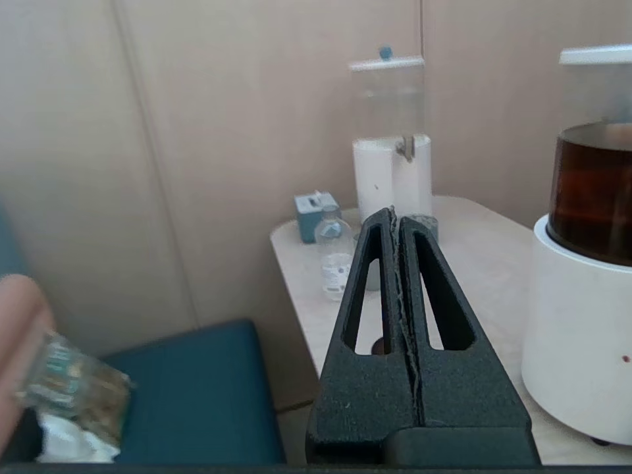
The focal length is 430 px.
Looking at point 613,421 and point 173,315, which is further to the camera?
point 173,315

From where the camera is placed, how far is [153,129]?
3.831ft

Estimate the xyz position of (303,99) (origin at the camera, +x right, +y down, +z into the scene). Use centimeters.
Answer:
(-3.2, -39.7, 125.6)

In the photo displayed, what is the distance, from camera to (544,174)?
161.5cm

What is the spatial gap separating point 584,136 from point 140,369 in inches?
48.27

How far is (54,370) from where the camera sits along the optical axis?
0.963 m

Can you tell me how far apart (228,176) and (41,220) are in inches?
19.19

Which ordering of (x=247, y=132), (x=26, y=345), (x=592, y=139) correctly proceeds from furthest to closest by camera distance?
(x=247, y=132), (x=26, y=345), (x=592, y=139)

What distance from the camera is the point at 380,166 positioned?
1.114 metres

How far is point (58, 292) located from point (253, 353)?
1.864ft

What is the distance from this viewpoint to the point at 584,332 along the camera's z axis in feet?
1.459

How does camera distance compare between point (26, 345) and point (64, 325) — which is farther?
point (64, 325)

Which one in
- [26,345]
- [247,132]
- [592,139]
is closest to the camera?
[592,139]

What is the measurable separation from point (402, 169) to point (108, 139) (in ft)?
2.487

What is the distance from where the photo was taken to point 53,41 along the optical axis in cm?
103.6

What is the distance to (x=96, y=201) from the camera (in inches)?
47.05

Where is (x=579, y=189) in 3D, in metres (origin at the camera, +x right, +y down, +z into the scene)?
(0.280, -0.051, 0.433)

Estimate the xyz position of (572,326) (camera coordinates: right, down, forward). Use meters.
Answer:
(0.288, 0.100, 0.456)

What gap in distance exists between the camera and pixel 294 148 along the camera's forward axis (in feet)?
4.276

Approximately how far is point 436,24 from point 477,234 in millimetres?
656

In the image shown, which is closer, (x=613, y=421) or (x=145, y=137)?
(x=613, y=421)

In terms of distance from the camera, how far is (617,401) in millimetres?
445

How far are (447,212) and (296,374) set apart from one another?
2.696 ft
